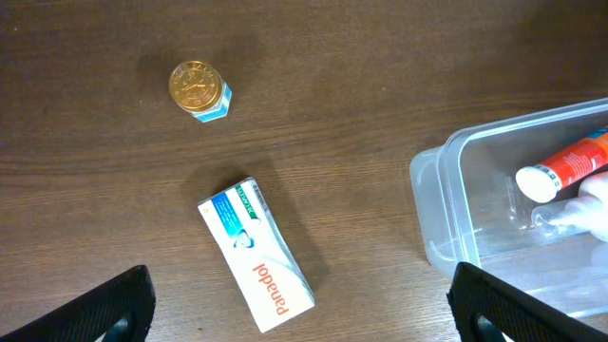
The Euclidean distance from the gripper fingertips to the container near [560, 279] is 32.5 centimeters.
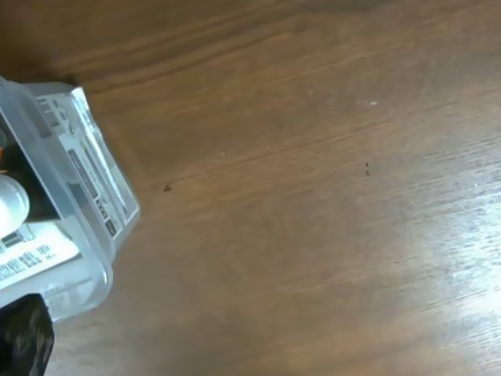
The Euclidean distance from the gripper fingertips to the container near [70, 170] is 17.8 centimeters.
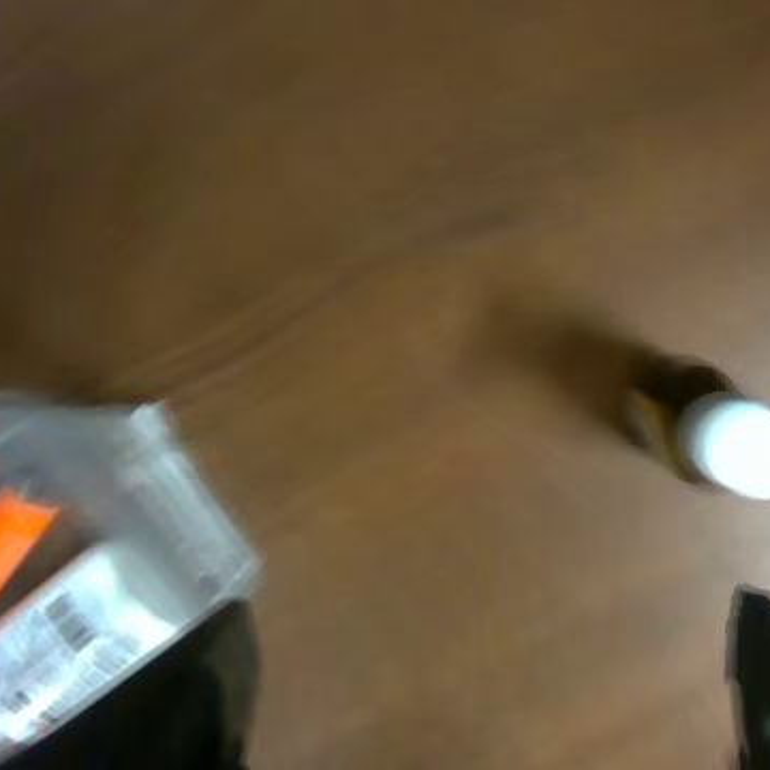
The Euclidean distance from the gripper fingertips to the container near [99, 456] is 22.0 centimeters.
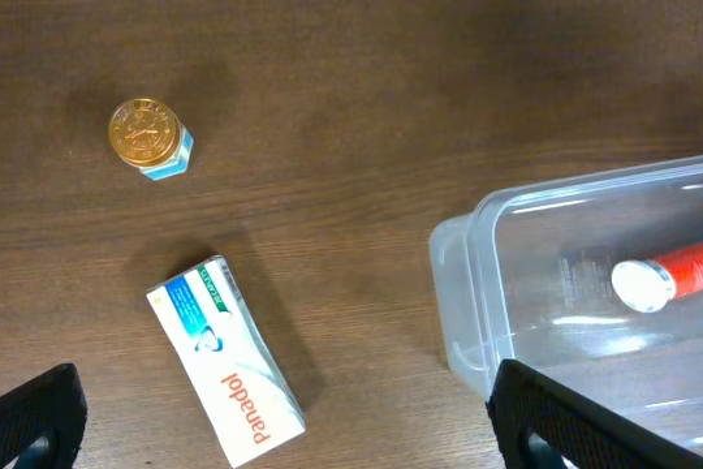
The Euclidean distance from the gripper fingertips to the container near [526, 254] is 26.2 centimeters.
